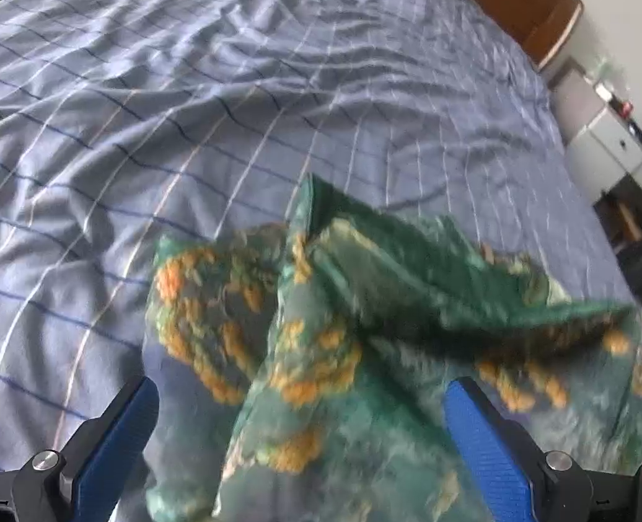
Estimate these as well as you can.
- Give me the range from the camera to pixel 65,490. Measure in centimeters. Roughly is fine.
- Maybe 5 cm.
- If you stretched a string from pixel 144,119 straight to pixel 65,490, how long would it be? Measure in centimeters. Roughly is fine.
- 31 cm
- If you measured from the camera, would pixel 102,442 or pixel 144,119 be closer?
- It's pixel 102,442.
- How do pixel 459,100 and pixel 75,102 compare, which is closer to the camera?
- pixel 75,102
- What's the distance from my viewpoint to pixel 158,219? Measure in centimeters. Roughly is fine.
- That's 26 cm.
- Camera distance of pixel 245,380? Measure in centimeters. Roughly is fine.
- It's roughly 18 cm from the lens.
